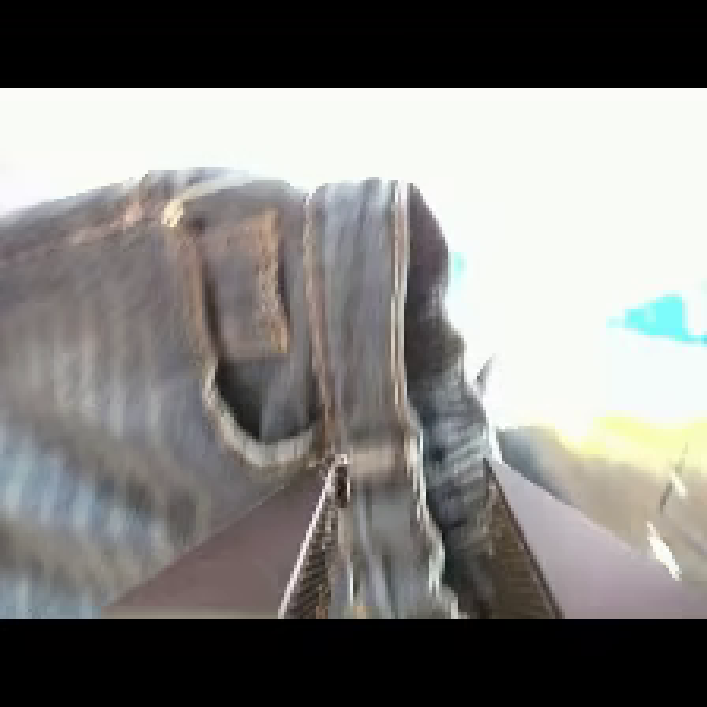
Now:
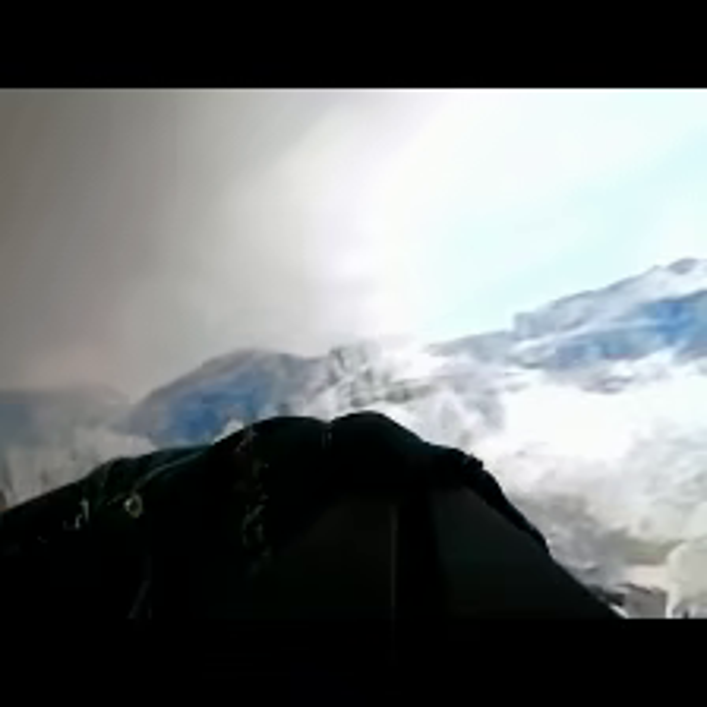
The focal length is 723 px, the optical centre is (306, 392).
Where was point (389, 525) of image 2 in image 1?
on the gripper
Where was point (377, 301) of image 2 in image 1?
out of view
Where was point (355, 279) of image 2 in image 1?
out of view
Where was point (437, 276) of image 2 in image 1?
out of view
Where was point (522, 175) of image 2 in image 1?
out of view
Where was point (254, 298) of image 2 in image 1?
out of view
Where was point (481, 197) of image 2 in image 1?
out of view
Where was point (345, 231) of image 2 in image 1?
out of view
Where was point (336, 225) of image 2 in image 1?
out of view
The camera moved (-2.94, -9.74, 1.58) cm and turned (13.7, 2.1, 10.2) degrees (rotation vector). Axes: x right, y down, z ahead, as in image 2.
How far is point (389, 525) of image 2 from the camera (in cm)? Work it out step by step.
In image 1: it moves with the camera, so can't triangulate
Estimated depth ≈ 12.6 cm
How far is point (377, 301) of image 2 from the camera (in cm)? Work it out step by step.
In image 1: out of view, so can't triangulate
Estimated depth ≈ 35.2 cm
